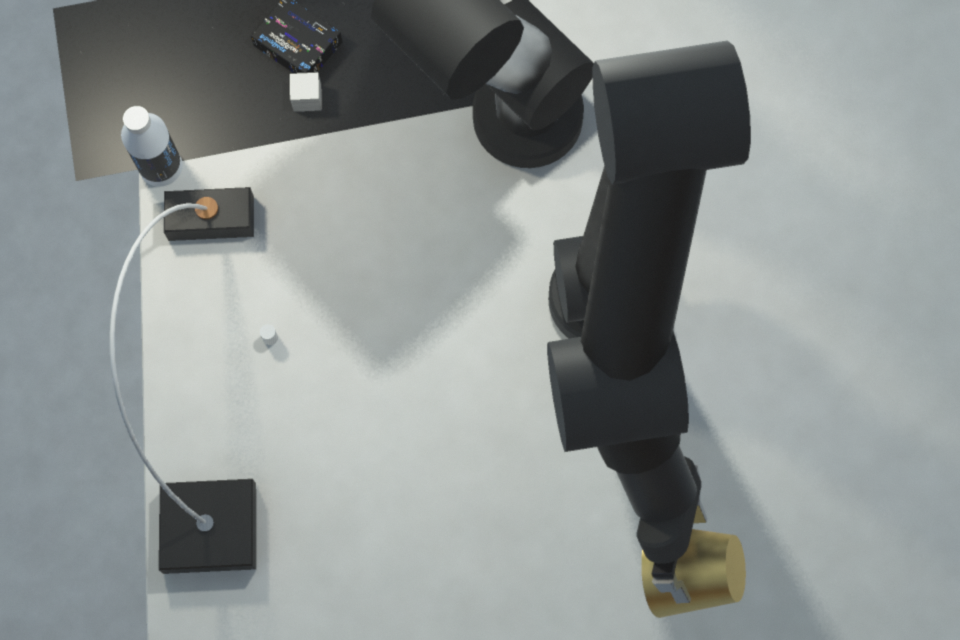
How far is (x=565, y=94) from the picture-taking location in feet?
6.248

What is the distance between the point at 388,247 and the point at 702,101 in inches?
32.86

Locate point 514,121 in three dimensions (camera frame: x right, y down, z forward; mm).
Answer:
(42, -241, 1983)

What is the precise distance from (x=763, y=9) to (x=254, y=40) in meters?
0.655

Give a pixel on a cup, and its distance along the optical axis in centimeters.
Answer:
[701,575], 151.3 centimeters

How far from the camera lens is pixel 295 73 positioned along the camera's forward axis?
6.826 ft

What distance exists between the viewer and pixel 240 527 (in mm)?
1877

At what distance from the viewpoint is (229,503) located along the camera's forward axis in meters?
1.886

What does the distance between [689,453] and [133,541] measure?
3.942ft

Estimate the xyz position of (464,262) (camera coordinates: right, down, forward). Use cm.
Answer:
(-1.9, -7.1, 200.5)

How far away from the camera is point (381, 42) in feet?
6.882

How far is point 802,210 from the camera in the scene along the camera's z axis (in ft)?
6.622

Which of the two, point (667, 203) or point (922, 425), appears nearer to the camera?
point (667, 203)

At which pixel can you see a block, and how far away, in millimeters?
(305, 92), 2039 millimeters

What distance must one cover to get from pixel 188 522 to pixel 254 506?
0.078m

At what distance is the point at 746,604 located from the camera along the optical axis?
6.143 ft

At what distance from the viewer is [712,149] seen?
1.246 m

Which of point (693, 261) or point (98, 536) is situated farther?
point (98, 536)

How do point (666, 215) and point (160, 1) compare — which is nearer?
point (666, 215)
